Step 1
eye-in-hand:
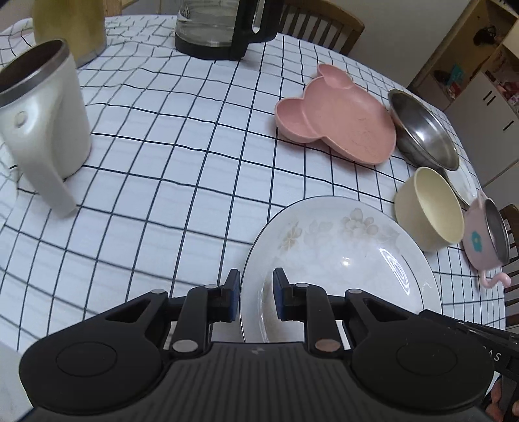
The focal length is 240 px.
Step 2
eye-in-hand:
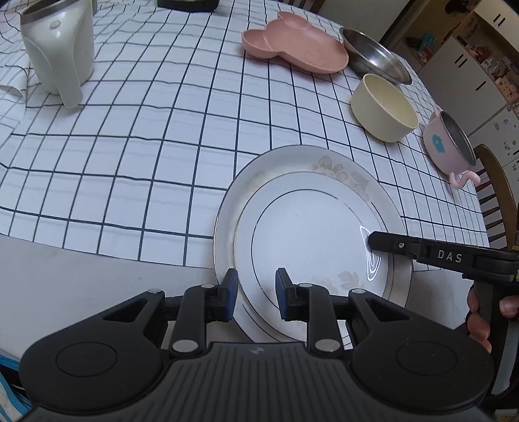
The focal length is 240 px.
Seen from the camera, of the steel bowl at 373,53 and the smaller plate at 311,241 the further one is the steel bowl.
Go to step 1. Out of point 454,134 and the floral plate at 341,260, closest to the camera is the floral plate at 341,260.
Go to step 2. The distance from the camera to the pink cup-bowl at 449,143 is 315 mm.
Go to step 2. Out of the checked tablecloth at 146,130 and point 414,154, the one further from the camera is point 414,154.
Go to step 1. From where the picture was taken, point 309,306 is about 86 mm away.
